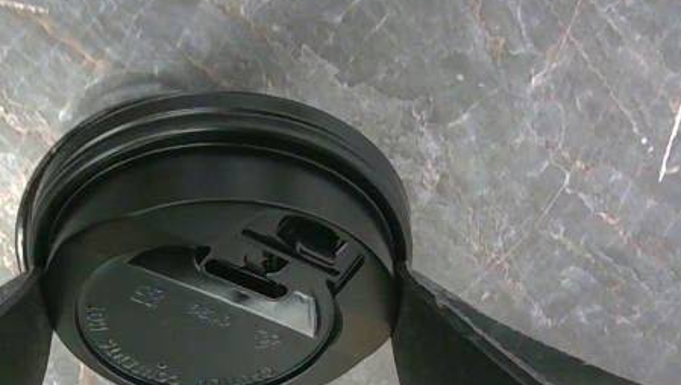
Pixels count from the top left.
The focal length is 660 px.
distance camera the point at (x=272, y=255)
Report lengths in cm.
Its depth is about 13.6 centimetres.
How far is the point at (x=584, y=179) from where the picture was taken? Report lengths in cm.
It's about 36.1 centimetres away.
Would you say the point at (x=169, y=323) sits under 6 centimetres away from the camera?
No
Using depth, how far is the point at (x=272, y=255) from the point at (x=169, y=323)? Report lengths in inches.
Best guess: 1.2 inches.
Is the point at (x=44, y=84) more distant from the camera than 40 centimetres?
No
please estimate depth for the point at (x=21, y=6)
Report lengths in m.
Looks like 0.235 metres.
